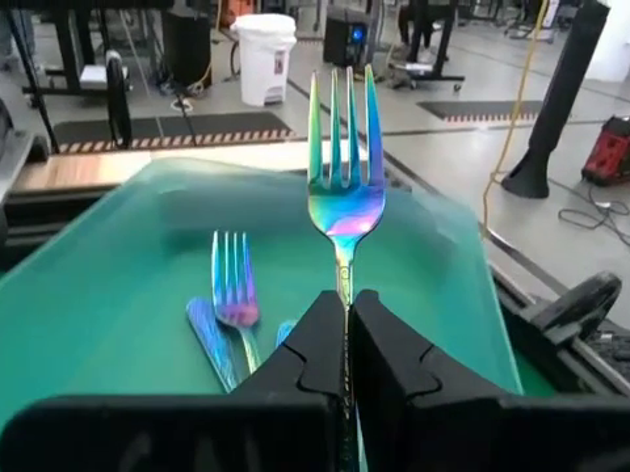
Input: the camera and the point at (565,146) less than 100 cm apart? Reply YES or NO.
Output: NO
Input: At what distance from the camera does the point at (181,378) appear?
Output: 20.1 cm
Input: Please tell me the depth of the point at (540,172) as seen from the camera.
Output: 233.2 cm
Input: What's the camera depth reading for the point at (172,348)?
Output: 21.6 cm
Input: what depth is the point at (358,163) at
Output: 12.8 cm
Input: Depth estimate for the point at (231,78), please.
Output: 357.2 cm
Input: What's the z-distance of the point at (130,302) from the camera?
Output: 23.3 cm
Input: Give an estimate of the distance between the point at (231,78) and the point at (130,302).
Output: 365.6 cm
